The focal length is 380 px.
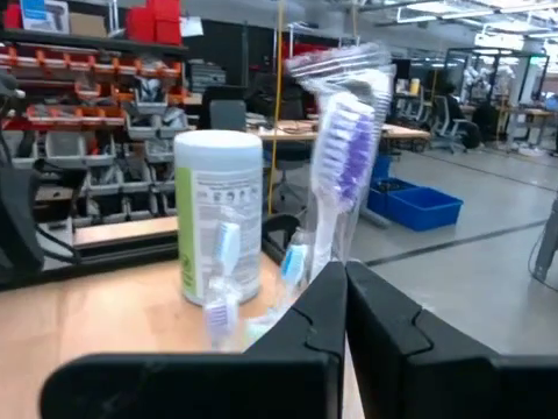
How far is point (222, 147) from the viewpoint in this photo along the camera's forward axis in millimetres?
430

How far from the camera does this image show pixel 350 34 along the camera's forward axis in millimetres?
5410

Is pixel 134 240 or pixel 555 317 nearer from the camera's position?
pixel 134 240

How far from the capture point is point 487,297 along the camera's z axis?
80.46 inches

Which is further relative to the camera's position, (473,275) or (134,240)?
(473,275)

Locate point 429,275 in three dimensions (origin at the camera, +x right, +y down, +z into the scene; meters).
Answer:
(0.930, 0.405, 2.261)

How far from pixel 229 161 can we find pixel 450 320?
1790mm

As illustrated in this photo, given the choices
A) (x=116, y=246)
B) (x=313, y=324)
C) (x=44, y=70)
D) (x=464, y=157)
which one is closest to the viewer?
(x=313, y=324)

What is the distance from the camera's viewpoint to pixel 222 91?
6.999ft

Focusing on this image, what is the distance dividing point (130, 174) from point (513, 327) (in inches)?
84.87

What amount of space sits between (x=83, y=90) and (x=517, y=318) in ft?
8.15

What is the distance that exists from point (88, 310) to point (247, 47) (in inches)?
195.52

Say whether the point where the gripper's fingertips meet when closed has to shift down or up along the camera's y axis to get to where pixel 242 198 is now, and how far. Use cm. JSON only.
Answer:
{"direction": "up", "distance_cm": 3.2}

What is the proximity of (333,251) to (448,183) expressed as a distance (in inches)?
178.56

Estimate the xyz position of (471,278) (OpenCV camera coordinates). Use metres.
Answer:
(1.186, 0.426, 2.233)

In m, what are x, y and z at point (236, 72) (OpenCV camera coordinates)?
(-0.551, -1.802, 5.021)

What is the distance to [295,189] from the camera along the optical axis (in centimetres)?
356.8

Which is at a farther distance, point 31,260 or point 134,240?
point 134,240

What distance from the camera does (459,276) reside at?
2.26m

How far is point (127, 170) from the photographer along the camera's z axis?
2.11 meters

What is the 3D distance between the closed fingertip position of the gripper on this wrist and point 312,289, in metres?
0.03

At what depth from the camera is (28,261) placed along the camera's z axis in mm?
240

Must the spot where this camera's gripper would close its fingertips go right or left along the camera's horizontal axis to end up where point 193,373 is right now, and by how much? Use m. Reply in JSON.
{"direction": "left", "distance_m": 0.026}

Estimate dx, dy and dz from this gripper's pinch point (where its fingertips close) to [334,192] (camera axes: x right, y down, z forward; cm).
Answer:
(0.2, -2.5, 3.0)

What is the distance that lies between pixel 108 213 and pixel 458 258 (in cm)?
219.5

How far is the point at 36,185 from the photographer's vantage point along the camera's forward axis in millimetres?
283

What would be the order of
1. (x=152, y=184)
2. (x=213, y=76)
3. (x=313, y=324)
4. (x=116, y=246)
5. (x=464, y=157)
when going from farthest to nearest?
(x=464, y=157) > (x=213, y=76) > (x=152, y=184) > (x=116, y=246) > (x=313, y=324)
